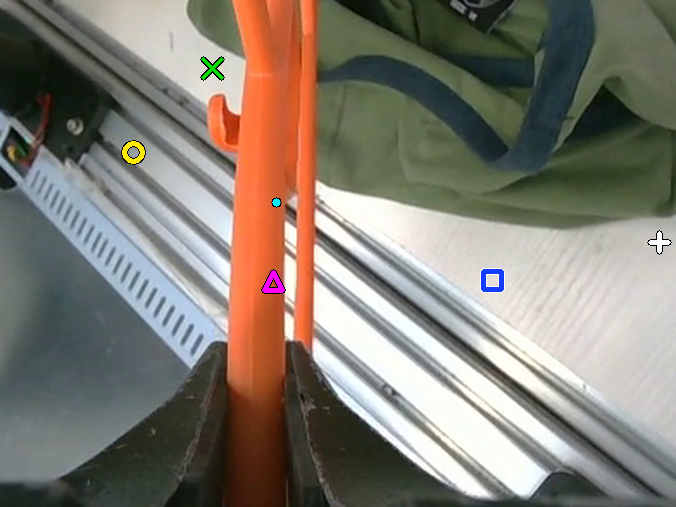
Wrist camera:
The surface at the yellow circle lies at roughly 51.7 cm from the camera.
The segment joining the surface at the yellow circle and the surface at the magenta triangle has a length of 43.1 cm.
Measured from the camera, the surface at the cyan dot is 12.9 cm away.
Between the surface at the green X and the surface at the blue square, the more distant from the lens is the surface at the green X.
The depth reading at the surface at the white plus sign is 34.0 cm.
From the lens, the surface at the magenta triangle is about 12.2 cm away.
